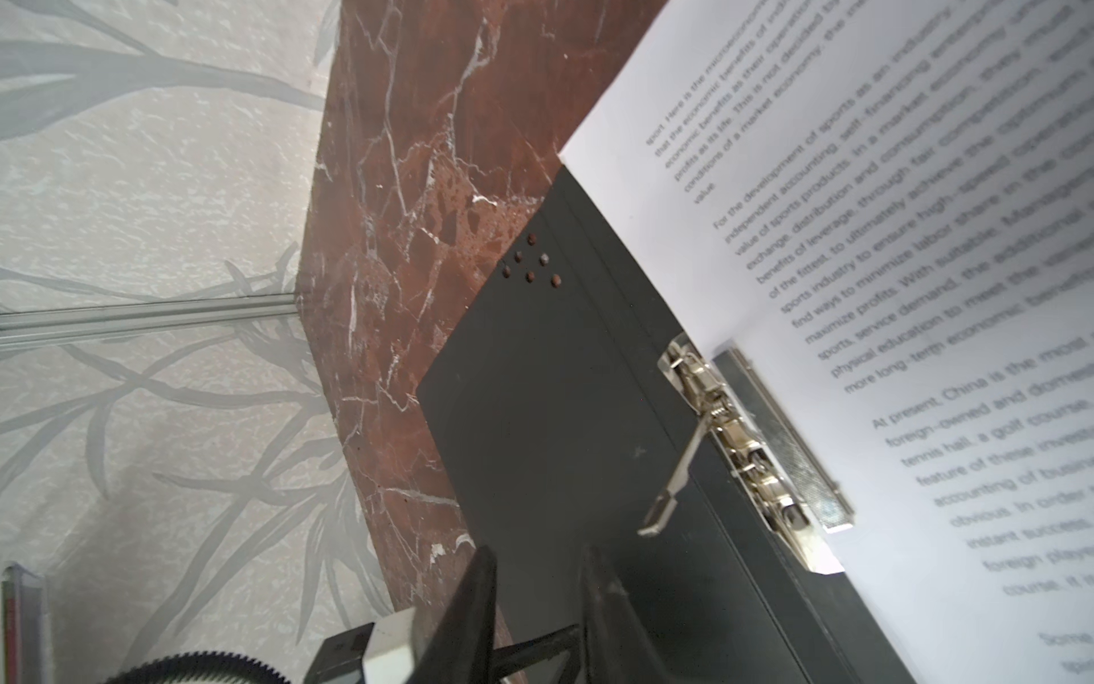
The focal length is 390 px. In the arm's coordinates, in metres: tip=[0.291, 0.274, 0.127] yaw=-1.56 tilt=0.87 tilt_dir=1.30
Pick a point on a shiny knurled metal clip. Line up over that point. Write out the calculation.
Shiny knurled metal clip: pixel (803, 507)
Going straight down, the gripper lands at: (719, 427)
Gap right in the image ≈ 0.033 m
Gap up in the image ≈ -0.018 m
Image right, in the arm's axes = (cos(yaw), sin(yaw)) = (cos(-1.56), sin(-1.56)) = (0.011, -1.000)
Image up, in the arm's axes = (-sin(yaw), cos(yaw)) = (1.000, 0.011)
Move = gap right * image right + gap up * image up = 0.033 * (0.011, -1.000) + (-0.018) * (1.000, 0.011) = (-0.018, -0.033) m
Target = tip + move = (0.291, 0.274) + (-0.018, -0.033) = (0.273, 0.241) m
Length of the move = sqrt((-0.018)^2 + (-0.033)^2) = 0.038 m
Already lined up (within 0.02 m)? 0.038 >= 0.02, so no
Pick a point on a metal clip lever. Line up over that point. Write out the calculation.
Metal clip lever: pixel (662, 507)
Going straight down, the gripper lands at: (719, 427)
Gap right in the image ≈ -0.024 m
Gap up in the image ≈ -0.052 m
Image right, in the arm's axes = (cos(yaw), sin(yaw)) = (cos(-1.56), sin(-1.56)) = (0.011, -1.000)
Image up, in the arm's axes = (-sin(yaw), cos(yaw)) = (1.000, 0.011)
Move = gap right * image right + gap up * image up = -0.024 * (0.011, -1.000) + (-0.052) * (1.000, 0.011) = (-0.052, 0.023) m
Target = tip + move = (0.291, 0.274) + (-0.052, 0.023) = (0.239, 0.297) m
Length of the move = sqrt((-0.052)^2 + 0.023^2) = 0.057 m
Already lined up (within 0.02 m)? 0.057 >= 0.02, so no
